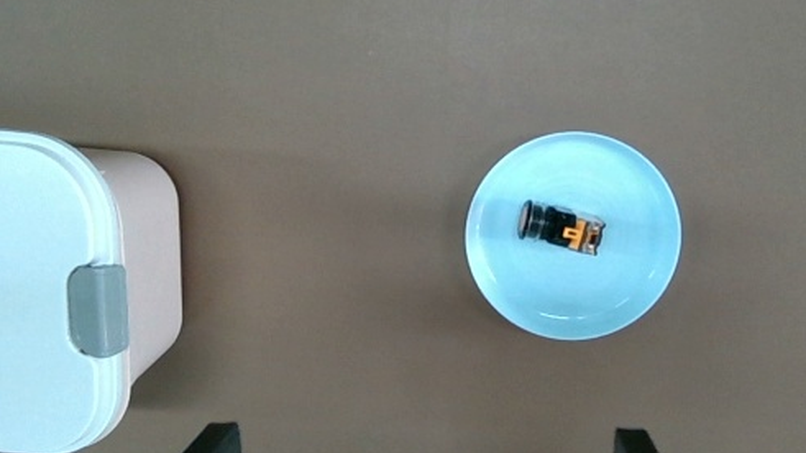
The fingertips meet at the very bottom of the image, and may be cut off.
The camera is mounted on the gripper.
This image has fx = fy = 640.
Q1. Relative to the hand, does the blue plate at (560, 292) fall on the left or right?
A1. right

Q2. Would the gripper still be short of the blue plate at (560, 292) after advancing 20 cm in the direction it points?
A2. yes

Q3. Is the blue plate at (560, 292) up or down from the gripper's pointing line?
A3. down

